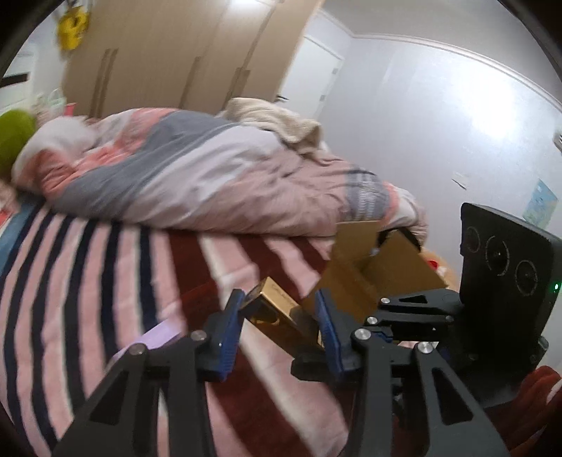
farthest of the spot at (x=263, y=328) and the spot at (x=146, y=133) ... The spot at (x=146, y=133)
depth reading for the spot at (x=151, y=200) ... 37.4 centimeters
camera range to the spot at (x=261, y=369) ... 25.7 centimeters
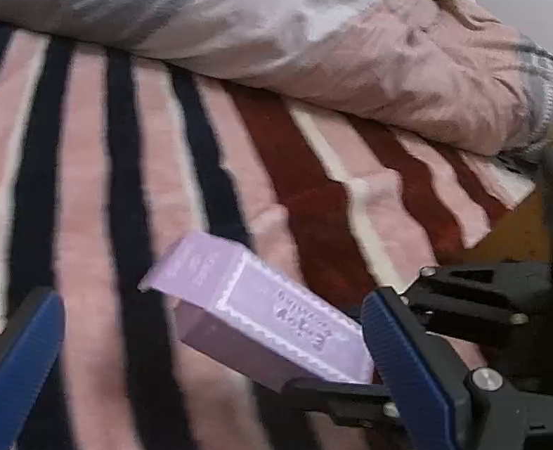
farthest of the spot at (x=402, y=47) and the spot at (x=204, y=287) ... The spot at (x=402, y=47)
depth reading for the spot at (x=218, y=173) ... 34.9 centimeters
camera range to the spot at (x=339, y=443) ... 24.0 centimeters
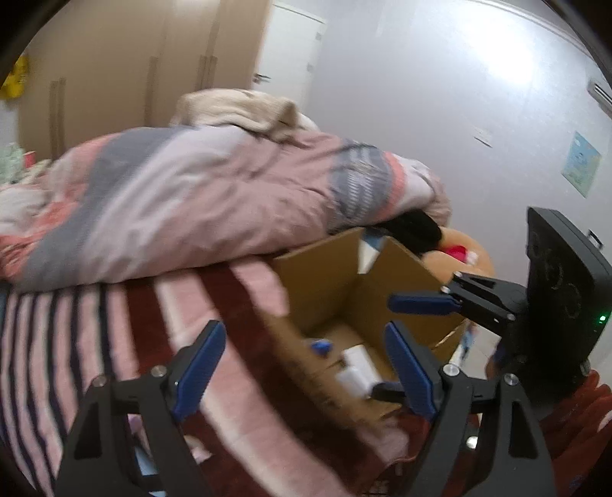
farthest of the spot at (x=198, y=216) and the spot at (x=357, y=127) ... The spot at (x=357, y=127)
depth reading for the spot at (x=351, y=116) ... 213.3 centimeters
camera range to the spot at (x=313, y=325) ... 34.4 centimeters
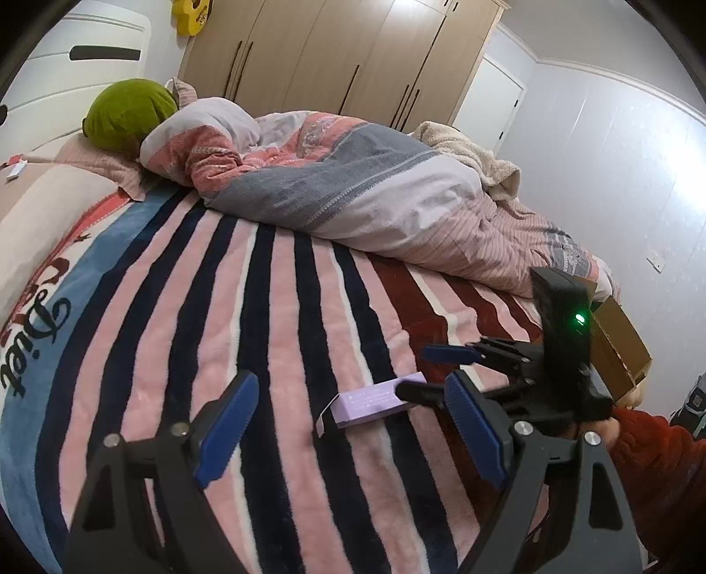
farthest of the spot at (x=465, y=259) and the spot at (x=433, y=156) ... The spot at (x=433, y=156)
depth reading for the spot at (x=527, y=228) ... 75.7 centimeters
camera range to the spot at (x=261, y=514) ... 14.5 centimeters
